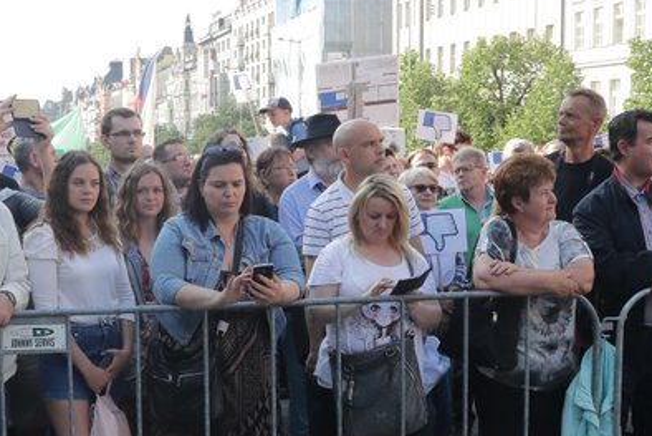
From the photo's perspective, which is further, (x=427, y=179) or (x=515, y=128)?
(x=515, y=128)

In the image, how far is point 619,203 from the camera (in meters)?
5.70

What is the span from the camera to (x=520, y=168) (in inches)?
215

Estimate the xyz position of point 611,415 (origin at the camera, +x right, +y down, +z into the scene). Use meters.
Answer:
(1.34, 0.94, 5.40)

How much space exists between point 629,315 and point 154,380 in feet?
7.76

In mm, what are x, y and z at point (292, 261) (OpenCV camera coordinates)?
(-166, 209, 5318)

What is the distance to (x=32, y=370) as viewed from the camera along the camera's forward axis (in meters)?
5.30

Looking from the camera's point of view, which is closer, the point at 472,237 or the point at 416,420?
the point at 416,420

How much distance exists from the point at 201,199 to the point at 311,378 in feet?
4.37

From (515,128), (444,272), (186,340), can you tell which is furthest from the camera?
(515,128)

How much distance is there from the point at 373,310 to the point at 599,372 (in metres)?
1.10

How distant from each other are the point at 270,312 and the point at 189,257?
18.2 inches

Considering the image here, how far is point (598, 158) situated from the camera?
22.6ft

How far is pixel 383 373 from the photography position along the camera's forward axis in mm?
5272

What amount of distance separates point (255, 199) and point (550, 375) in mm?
2319

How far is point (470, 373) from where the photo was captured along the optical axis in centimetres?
622

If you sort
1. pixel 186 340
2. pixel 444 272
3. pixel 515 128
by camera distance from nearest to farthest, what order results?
pixel 186 340
pixel 444 272
pixel 515 128

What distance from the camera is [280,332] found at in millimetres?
6147

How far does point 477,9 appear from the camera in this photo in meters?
75.5

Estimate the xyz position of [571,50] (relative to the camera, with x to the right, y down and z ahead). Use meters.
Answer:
(13.43, -9.17, 64.76)

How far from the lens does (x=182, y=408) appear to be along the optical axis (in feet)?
16.5

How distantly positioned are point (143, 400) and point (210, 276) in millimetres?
673

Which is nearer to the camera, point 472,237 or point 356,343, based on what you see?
point 356,343
